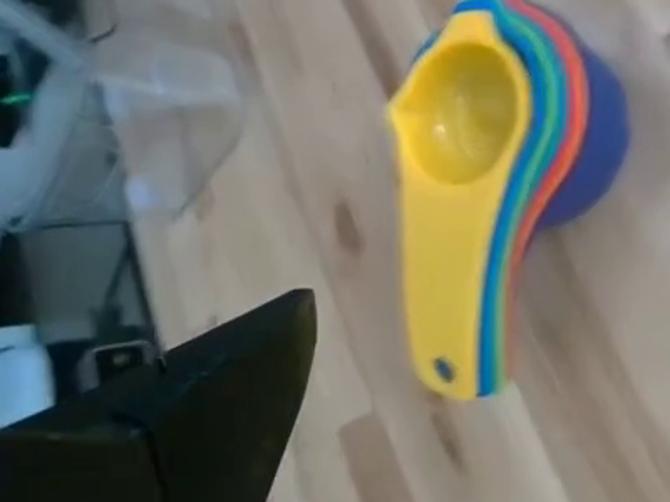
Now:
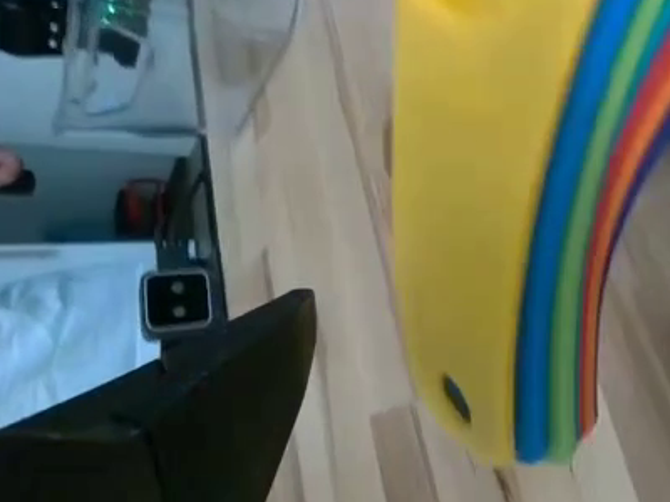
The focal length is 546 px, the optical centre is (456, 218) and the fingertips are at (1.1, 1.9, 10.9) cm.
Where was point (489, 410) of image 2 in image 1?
[464, 370]
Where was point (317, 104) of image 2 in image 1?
[269, 196]
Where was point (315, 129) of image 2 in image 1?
[268, 215]
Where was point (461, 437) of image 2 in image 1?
[447, 388]
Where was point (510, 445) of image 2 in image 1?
[474, 388]
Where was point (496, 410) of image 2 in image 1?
[468, 369]
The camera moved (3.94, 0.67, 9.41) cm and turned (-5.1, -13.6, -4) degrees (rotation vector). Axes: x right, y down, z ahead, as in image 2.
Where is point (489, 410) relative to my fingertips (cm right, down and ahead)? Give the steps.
Match in image 1: (464, 370)
Lens distortion: small
Without the rotation = (464, 370) rotated by (5.1, 13.6, 4) degrees = (586, 327)
Shift in x = 586 − 489 = 97 px
Pixels from centre = 586 − 456 = 130 px
Depth = (focal length × move right − pixels from centre × move ahead) ÷ shift = (546 × 3.94 − 130 × 9.41) ÷ 97 = (2151.24 − 1223.3) ÷ 97 = 927.94 ÷ 97 = 9.6 cm
Right of the camera = (x − centre x) × depth ÷ focal length = (489 − 456) × 9.6 ÷ 546 = 0.6 cm
Down from the camera = (y − centre y) × depth ÷ focal length = (410 − 218) × 9.6 ÷ 546 = 3.4 cm
Offset = (right, down, depth) − fingertips = (0.6, 3.4, 9.6) − (1.1, 1.9, 10.9) = (-0.5, 1.5, -1.3) cm
Between the fingers? yes
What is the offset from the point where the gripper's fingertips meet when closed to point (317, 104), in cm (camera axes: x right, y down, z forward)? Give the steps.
Match in image 1: (269, 196)
Lens distortion: small
Without the rotation = (269, 196) rotated by (5.1, 13.6, 4) degrees = (408, 141)
Shift in x = 408 − 317 = 91 px
Pixels from centre = 408 − 456 = -48 px
Depth = (focal length × move right − pixels from centre × move ahead) ÷ shift = (546 × 3.94 − (-48) × 9.41) ÷ 91 = (2151.24 − (-451.68)) ÷ 91 = 2602.92 ÷ 91 = 28.6 cm
Right of the camera = (x − centre x) × depth ÷ focal length = (317 − 456) × 28.6 ÷ 546 = -7.3 cm
Down from the camera = (y − centre y) × depth ÷ focal length = (104 − 218) × 28.6 ÷ 546 = -6.0 cm
Offset = (right, down, depth) − fingertips = (-7.3, -6.0, 28.6) − (1.1, 1.9, 10.9) = (-8.4, -7.9, 17.7) cm
Between the fingers? no
